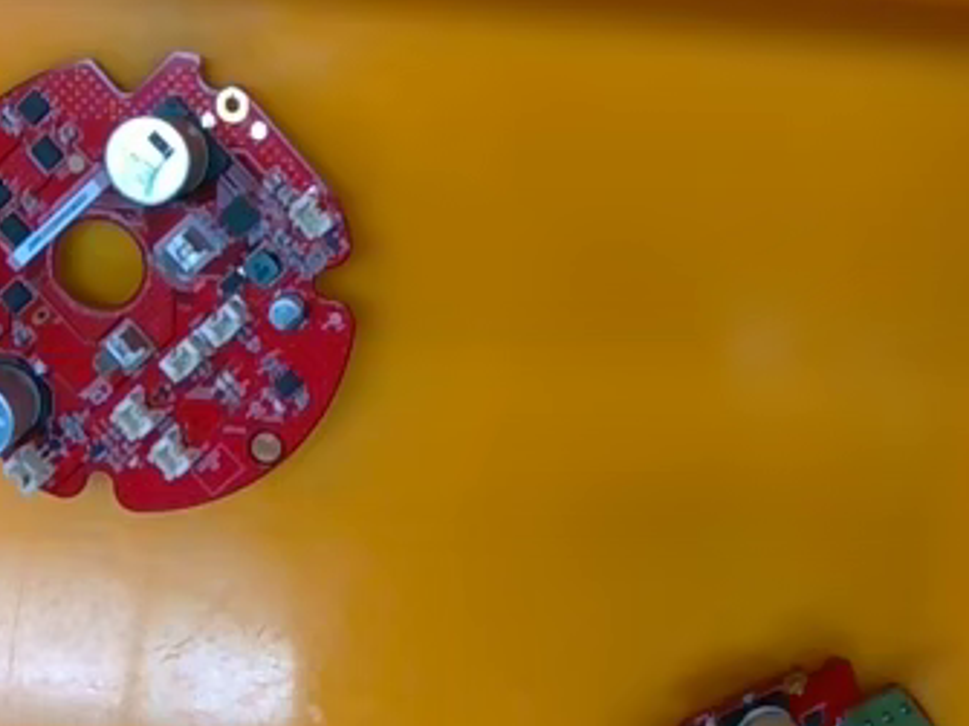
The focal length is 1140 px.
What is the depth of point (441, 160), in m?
0.231
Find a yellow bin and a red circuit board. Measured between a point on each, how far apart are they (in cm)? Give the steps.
Yellow bin: at (713, 203), depth ≈ 23.6 cm
Red circuit board: at (250, 403), depth ≈ 23.3 cm
Offset in the image plane ≈ 10.4 cm
Depth offset = 23.6 − 23.3 = 0.3 cm
Distance = √(offset in the image plane² + depth offset²) = √(10.4² + 0.3²) = 10.4 cm
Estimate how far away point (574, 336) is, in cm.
24.6
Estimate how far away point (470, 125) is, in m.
0.228
